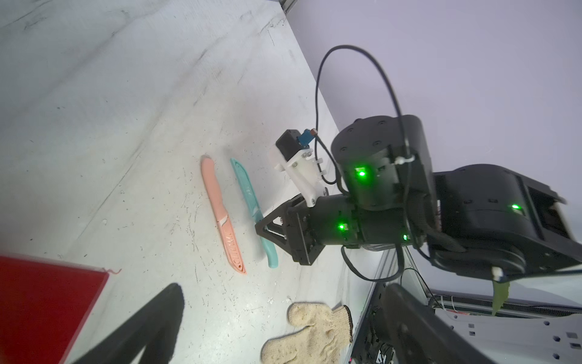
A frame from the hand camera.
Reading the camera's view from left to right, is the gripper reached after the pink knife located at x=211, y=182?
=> Yes.
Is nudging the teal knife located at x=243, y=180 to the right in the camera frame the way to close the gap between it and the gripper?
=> Yes.
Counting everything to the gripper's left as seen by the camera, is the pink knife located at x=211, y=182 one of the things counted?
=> Yes.
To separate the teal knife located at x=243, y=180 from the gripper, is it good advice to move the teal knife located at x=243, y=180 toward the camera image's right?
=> No.
